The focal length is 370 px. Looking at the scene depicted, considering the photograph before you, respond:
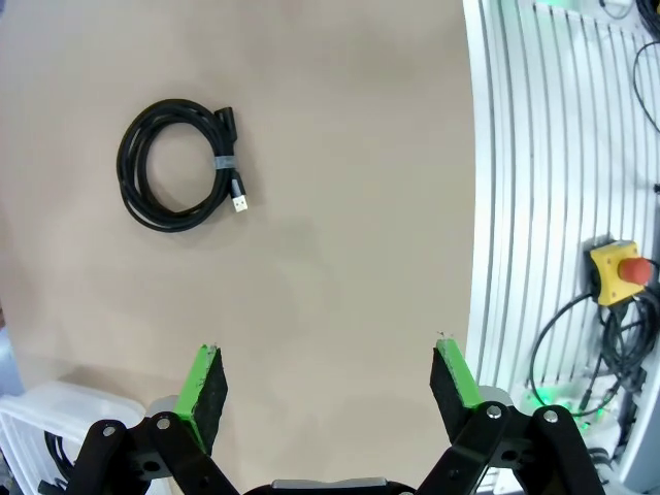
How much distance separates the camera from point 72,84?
31.9cm

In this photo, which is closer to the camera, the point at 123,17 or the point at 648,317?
the point at 123,17

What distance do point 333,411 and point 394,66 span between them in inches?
13.68

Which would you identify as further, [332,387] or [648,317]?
[648,317]

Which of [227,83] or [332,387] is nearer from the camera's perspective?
[227,83]

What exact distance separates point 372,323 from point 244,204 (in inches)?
6.37

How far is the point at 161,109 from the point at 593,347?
689mm

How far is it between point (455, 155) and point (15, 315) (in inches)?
22.58

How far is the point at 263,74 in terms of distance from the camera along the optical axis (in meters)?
0.31

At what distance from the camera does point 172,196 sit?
33.8cm

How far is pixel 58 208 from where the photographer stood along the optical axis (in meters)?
0.35

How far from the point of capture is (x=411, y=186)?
32.5 cm

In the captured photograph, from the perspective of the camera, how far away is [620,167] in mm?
442

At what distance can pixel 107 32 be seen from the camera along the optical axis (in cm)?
30.6

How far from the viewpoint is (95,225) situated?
1.142 feet

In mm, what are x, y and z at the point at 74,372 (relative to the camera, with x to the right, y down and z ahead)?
(-326, 150, 388)

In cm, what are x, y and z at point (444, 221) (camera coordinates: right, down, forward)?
(10.7, -3.2, 33.0)
